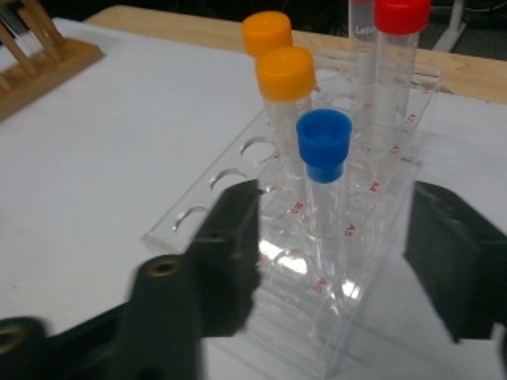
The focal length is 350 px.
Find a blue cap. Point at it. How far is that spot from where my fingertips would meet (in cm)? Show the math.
Where the fingertips would meet: at (327, 209), depth: about 11.2 cm
Blue cap: at (322, 125), depth: about 10.3 cm
Forward = object depth - fingertip depth = 10.3 - 11.2 = -0.9 cm
Right of the fingertips: about -0.2 cm
Down from the fingertips: about -2.6 cm
Straight-line distance = sqrt(forward^2 + right^2 + down^2) = sqrt((-0.9)^2 + (-0.2)^2 + (-2.6)^2) = 2.8 cm
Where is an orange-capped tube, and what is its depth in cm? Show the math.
Position in the image: (266, 26)
Opposite edges: (244, 37), (290, 26)
Apparent size = sqrt((290 - 244)^2 + (37 - 26)^2) = 47 px
True size: about 1.9 cm
Distance = focal length * true size / apparent size = 350 * 1.9 / 47 = 14.1 cm
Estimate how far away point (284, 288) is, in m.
0.120
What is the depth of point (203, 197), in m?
0.151
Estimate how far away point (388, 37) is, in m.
0.135
